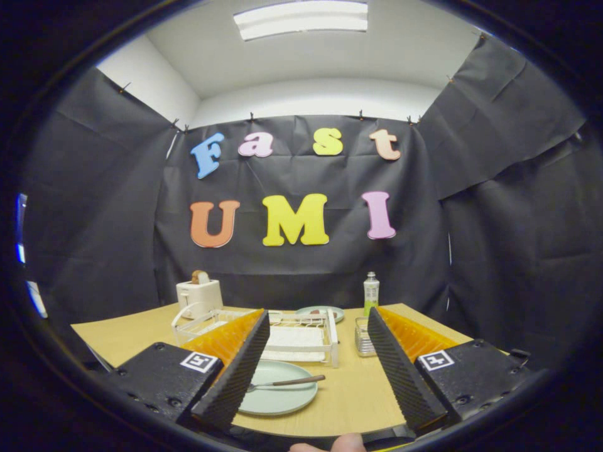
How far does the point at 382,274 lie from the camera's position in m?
1.016

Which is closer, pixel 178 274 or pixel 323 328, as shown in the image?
pixel 323 328

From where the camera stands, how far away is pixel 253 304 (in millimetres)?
986

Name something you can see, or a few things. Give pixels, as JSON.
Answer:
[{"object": "plate", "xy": [279, 397]}]

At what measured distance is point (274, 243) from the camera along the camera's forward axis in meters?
1.071

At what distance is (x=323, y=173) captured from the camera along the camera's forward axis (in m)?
1.161

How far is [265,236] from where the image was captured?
108.0 centimetres

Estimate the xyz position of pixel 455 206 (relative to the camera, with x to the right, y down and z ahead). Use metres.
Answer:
(0.862, -0.133, 0.893)

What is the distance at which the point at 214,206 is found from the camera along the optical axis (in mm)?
1112

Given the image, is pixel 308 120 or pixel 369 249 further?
pixel 308 120

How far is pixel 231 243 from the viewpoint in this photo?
106.5 cm

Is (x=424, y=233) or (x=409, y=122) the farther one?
(x=409, y=122)

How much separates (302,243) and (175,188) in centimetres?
91.4

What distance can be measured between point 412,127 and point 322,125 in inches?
27.10

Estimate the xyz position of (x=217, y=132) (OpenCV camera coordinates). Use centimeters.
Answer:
(-62.0, -77.3, 121.8)

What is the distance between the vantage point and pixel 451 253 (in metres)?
0.930

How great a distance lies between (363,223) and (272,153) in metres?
0.737

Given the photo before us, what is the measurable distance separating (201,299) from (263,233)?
0.539 metres
